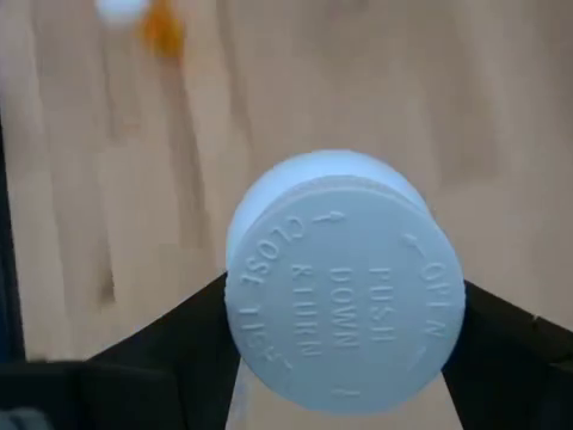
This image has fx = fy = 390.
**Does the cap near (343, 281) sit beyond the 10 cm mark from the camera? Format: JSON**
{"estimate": false}

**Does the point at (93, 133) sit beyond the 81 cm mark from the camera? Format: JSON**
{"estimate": false}

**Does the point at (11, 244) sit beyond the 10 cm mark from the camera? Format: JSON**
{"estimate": true}

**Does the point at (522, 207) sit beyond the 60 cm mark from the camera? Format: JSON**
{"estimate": false}

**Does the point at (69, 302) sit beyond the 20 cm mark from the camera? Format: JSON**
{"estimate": true}

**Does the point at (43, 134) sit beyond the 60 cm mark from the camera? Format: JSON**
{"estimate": false}

